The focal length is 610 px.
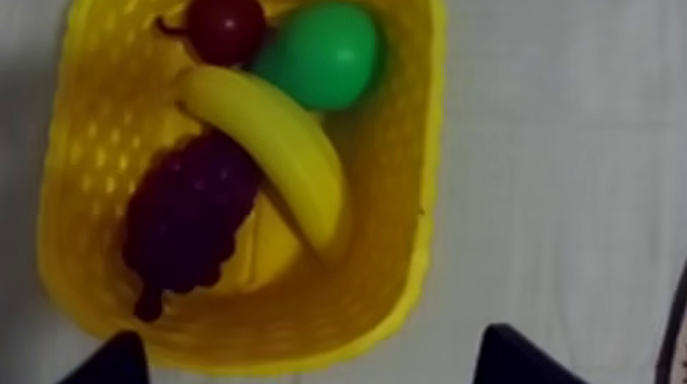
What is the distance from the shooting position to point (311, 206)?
338 mm

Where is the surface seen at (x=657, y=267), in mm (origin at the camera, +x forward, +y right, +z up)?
(385, 222, -55)

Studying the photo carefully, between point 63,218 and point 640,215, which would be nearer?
point 63,218

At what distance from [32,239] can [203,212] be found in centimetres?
16.5

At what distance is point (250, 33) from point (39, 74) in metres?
0.179

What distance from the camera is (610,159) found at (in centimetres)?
38.6

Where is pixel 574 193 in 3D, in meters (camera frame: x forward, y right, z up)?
(0.387, 0.155, -0.002)

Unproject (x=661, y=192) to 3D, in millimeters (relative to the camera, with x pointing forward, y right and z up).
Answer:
(385, 224, -2)

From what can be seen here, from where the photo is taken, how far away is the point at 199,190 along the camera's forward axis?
0.335 m

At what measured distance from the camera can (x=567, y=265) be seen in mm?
387

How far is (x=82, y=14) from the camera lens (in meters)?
0.281

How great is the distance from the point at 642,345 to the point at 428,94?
0.249 meters

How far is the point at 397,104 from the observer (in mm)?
321

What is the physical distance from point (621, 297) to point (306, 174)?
9.26 inches

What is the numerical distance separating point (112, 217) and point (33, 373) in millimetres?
170

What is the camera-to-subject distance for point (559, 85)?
387 millimetres

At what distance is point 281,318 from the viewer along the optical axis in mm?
326

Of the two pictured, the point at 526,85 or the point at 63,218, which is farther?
the point at 526,85

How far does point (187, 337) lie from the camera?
298 mm

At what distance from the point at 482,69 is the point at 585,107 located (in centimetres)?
7.7
